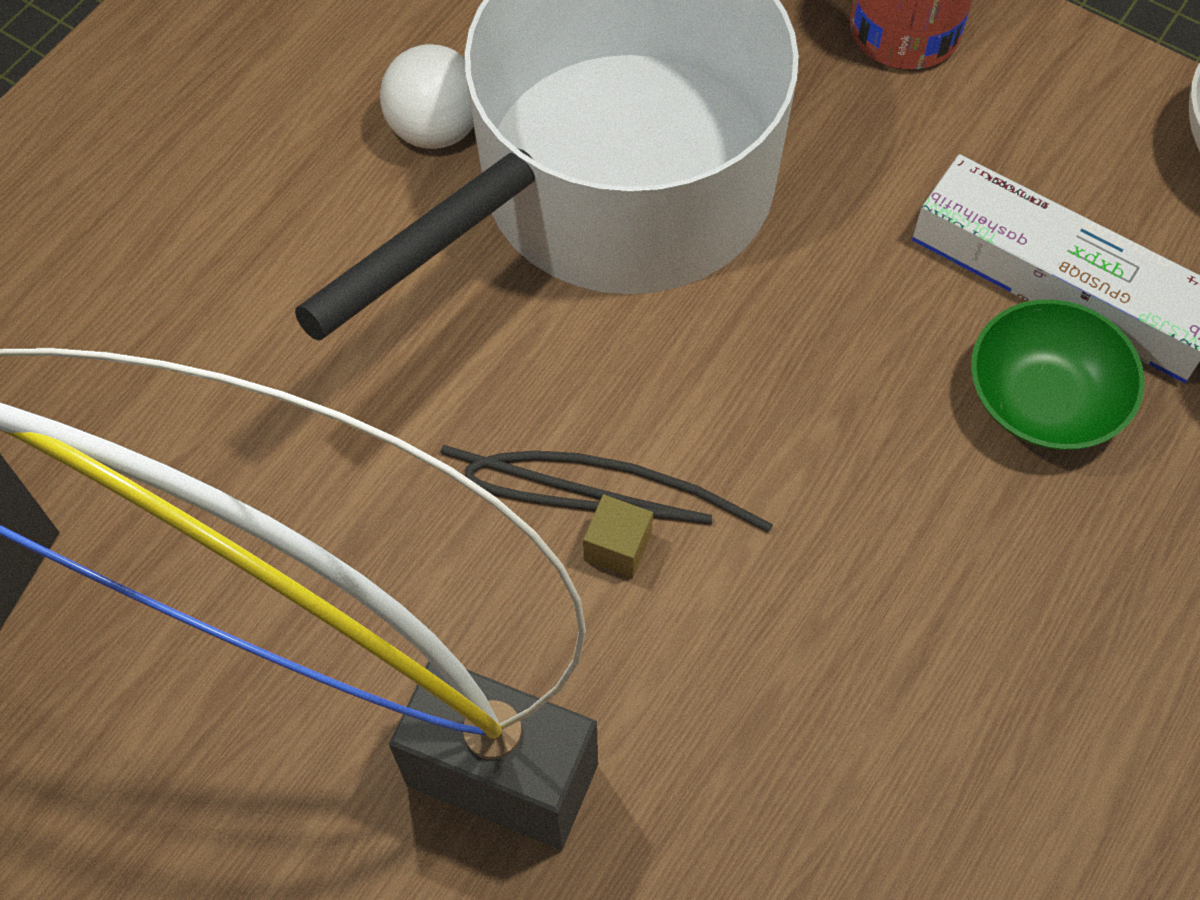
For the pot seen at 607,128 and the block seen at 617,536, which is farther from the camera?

the pot

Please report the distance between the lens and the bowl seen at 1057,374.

0.996 m

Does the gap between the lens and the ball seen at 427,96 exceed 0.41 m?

yes

